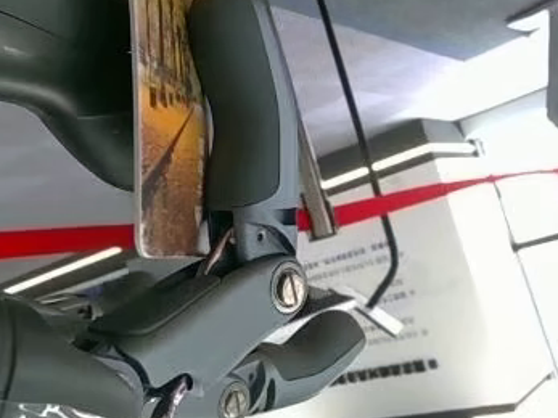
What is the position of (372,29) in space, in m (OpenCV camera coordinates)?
(0.433, -0.850, 3.279)

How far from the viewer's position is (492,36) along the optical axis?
3910 millimetres

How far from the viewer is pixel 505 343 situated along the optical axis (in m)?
5.53

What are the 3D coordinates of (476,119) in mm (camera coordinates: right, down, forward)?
(1647, -760, 5963)

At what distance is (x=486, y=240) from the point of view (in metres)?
5.82

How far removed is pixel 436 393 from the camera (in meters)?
5.64

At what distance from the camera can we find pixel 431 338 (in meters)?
5.68

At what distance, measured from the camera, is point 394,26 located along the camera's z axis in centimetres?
329.3

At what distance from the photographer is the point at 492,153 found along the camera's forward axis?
5.84 meters

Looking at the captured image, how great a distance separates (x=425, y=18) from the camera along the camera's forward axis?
3308 mm

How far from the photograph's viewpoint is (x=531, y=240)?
20.084 ft
